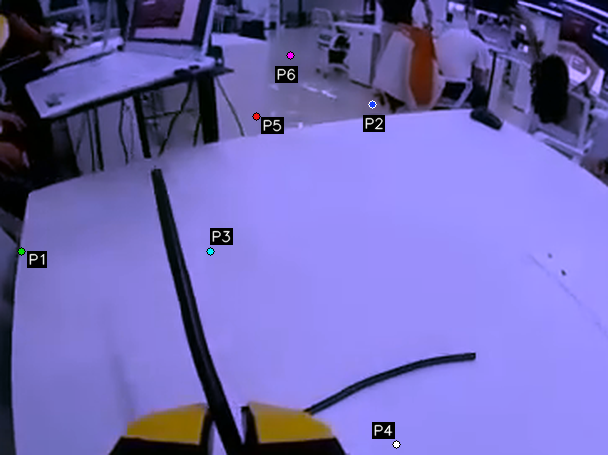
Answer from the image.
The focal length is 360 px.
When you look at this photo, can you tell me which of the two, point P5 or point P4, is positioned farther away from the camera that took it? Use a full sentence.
When point P5 and point P4 are compared by camera distance, the farther is point P5.
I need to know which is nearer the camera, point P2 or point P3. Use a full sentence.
Checking point P2 against point P3, the one with less depth is point P3.
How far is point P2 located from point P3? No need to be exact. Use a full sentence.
The actual distance between point P2 and point P3 is close to 3.4 m.
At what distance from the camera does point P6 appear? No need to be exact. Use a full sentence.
Judging by eye, point P6 is 4.6 m from the camera.
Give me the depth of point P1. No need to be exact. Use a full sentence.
From the viewpoint of this photo, point P1 is 0.3 m away.
